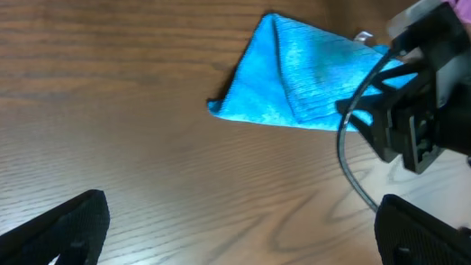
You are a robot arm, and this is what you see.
How far forward is the cloth near (304, 67), measured from the fingertips along where the gripper points, in m? Reply in plain English. Looks like 0.279 meters.
Which way is the cloth near (304, 67) from the gripper, left or right? Reply in plain English. Should be right.
